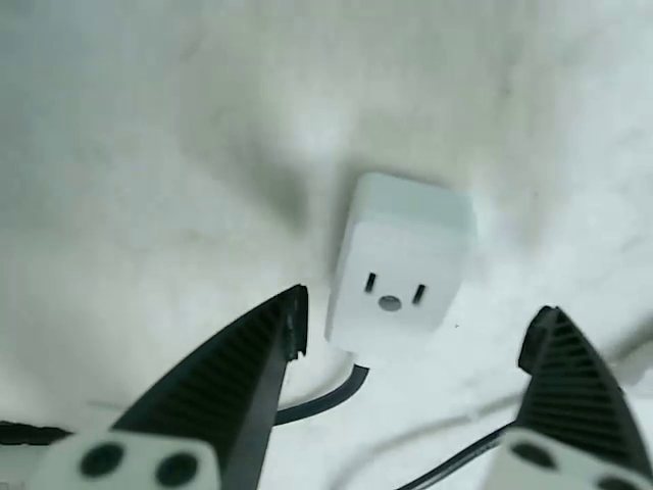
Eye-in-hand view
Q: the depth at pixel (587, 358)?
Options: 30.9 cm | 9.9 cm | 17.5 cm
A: 9.9 cm
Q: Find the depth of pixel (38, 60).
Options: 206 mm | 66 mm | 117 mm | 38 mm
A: 117 mm
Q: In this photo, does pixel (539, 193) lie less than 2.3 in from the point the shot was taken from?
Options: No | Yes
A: No
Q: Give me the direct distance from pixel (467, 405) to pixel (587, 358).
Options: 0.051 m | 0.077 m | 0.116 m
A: 0.077 m
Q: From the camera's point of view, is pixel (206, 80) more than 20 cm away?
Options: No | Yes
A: No
